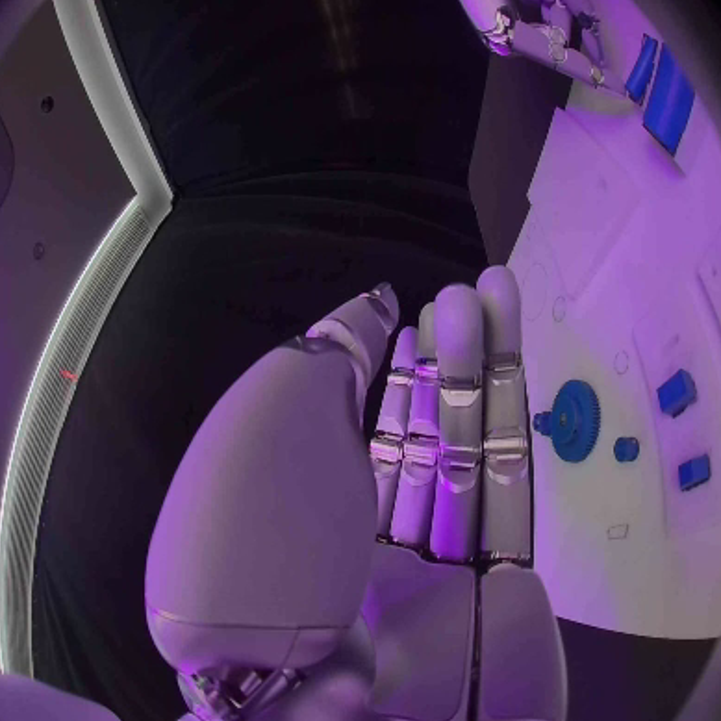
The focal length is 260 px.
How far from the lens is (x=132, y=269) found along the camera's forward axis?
980 millimetres

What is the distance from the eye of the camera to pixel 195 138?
0.995 metres

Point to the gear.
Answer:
(575, 417)

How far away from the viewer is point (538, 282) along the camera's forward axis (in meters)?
0.272

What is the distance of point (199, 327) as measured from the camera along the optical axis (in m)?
0.754

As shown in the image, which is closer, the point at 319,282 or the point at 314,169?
the point at 319,282

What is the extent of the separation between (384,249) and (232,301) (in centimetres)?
52.9

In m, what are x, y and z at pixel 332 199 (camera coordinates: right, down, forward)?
(-0.105, -0.525, 0.943)

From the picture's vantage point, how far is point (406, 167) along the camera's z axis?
0.934 meters

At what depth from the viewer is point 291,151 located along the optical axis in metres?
0.990

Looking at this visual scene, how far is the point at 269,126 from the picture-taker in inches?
36.58

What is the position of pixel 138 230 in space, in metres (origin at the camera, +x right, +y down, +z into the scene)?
(-1.244, -0.639, 1.021)

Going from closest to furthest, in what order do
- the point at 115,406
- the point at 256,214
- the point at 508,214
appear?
the point at 508,214
the point at 115,406
the point at 256,214

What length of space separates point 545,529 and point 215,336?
87.6 cm

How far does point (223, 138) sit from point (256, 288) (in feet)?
2.706

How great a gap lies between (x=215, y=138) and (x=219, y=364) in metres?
1.040

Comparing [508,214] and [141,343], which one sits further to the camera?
[141,343]

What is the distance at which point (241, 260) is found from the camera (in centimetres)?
85.2
